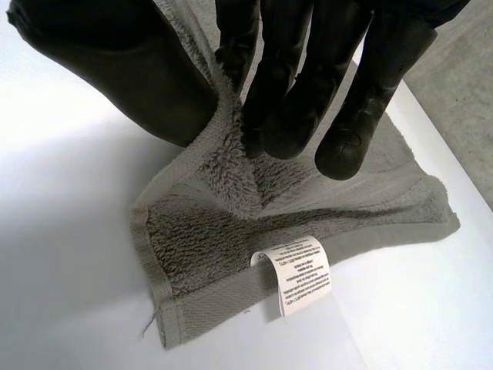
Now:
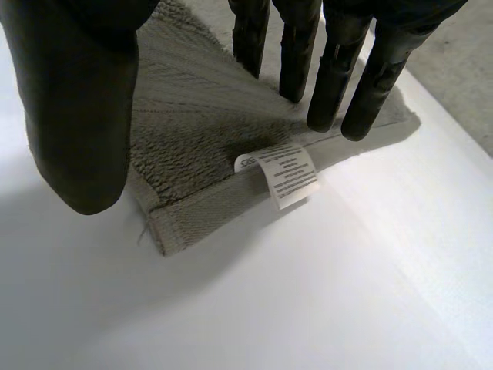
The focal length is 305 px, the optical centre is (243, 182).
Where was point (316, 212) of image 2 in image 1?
[312, 325]
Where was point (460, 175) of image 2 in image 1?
[489, 291]
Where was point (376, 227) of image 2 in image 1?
[375, 352]
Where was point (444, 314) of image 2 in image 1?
out of view
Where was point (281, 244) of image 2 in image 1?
[264, 359]
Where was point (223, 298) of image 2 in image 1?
out of view
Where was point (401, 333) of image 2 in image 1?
out of view
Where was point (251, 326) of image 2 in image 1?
out of view
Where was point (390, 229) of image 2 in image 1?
[391, 356]
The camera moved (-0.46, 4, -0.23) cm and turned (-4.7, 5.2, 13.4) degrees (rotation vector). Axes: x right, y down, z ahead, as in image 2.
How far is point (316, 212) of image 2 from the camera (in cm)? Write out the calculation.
Same point in image 1: (312, 325)
Lens distortion: small
With the camera's turn undone = (312, 325) rotated by (4.7, -5.2, -13.4) degrees = (309, 278)
Disparity in y = 278 - 212 = 66 px
Pixels from centre = 278 - 182 = 96 px
Depth = (focal length × move down - pixels from centre × move ahead) / disparity = (305 × 4 - 96 × (-0.23)) / 66 = (1220 - (-22.08)) / 66 = 1242.08 / 66 = 18.8 cm
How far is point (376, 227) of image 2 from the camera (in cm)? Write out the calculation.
Same point in image 1: (375, 352)
Lens distortion: small
With the camera's turn undone = (375, 352) rotated by (4.7, -5.2, -13.4) degrees = (369, 286)
Disparity in y = 286 - 227 = 59 px
Pixels from centre = 286 - 182 = 104 px
Depth = (focal length × move down - pixels from centre × move ahead) / disparity = (305 × 4 - 104 × (-0.23)) / 59 = (1220 - (-23.92)) / 59 = 1243.92 / 59 = 21.1 cm
